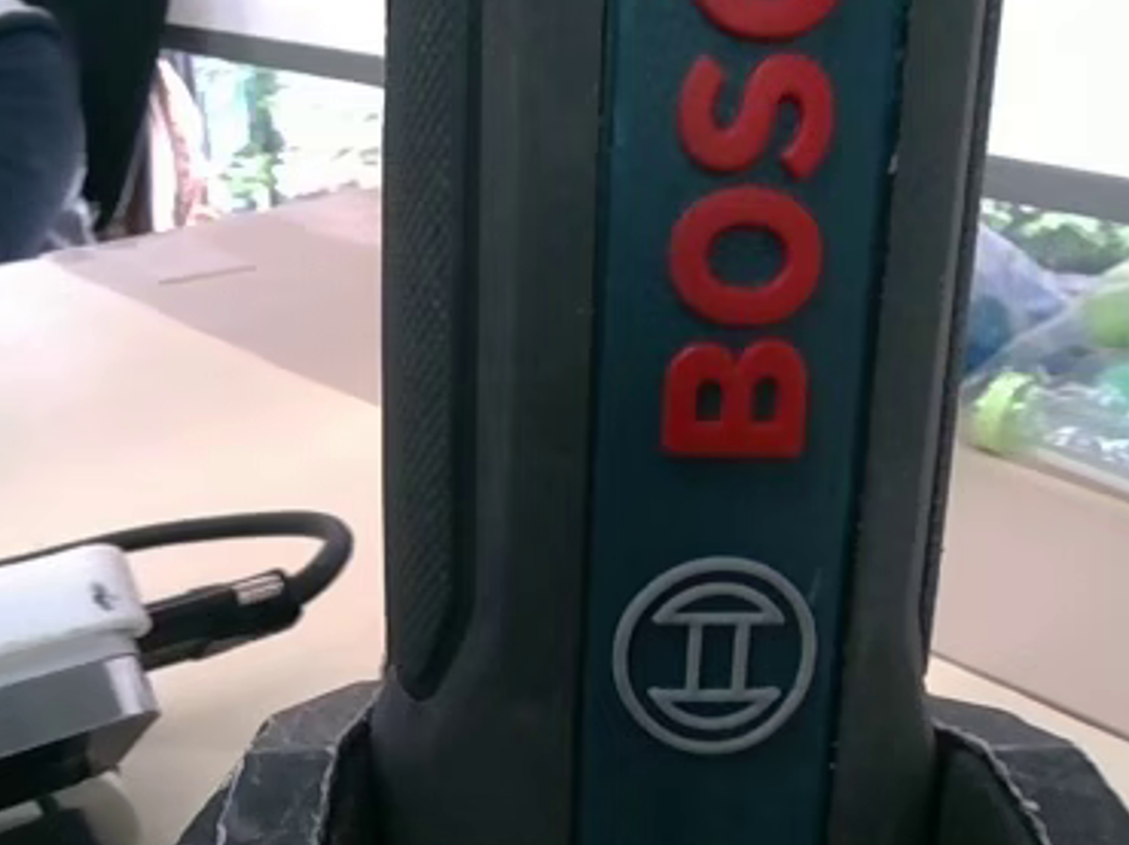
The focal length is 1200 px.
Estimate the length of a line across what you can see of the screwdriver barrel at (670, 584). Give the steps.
Physical span ≈ 3.2 cm
Opposite edges: (388, 579), (931, 589)
Span in the image = √((931 − 388)² + (589 − 579)²) = 543 px
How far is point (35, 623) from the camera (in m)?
0.161
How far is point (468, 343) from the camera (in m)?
0.065
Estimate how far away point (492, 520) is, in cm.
6.6
